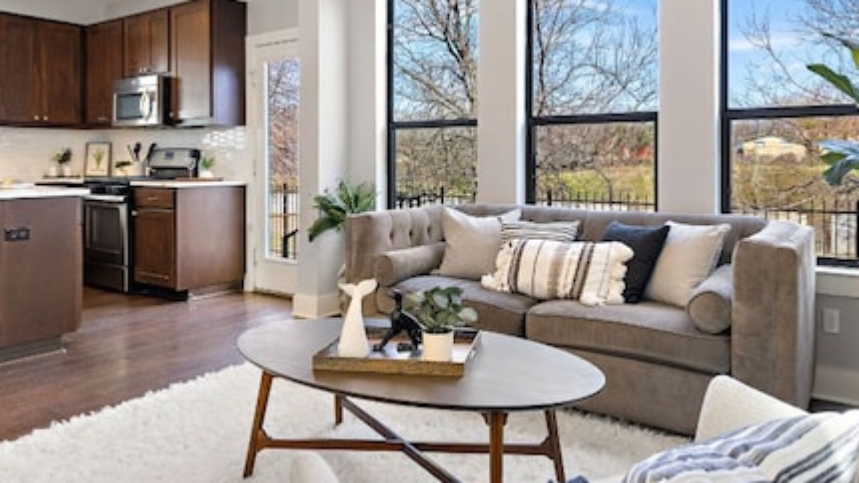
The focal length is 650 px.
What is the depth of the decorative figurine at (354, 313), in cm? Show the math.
Endpoints: (358, 281), (355, 357)
Real size ≈ 25.3 cm
Size in pixels = √((358 − 355)² + (357 − 281)²) = 76 px
Depth = focal length × real size ÷ size in pixels = 650 × 25.3 ÷ 76 = 216.4 cm
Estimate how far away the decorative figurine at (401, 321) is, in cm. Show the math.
Endpoints: (399, 292), (376, 350)
Real size ≈ 21.5 cm
Size in pixels = √((399 − 376)² + (350 − 292)²) = 62 px
Depth = focal length × real size ÷ size in pixels = 650 × 21.5 ÷ 62 = 225.4 cm
